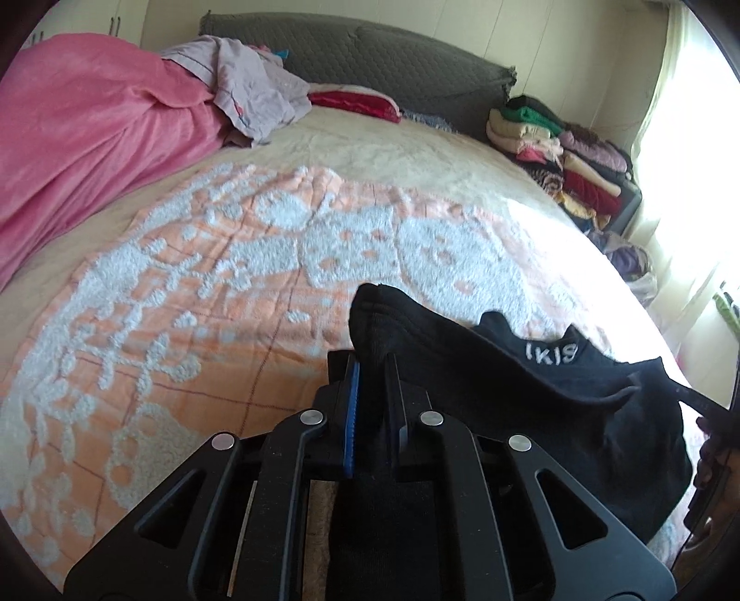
Input: is the point at x=581, y=127 behind the crumpled lilac garment located at x=259, y=93 depth-wise
Output: yes
Input: How far is the grey quilted headboard located at x=393, y=60 to the crumpled lilac garment located at x=259, y=93 (mm)?
Output: 1261 mm
Input: Depth estimate for the grey quilted headboard located at x=393, y=60, please. (in mm)
Output: 1323 mm
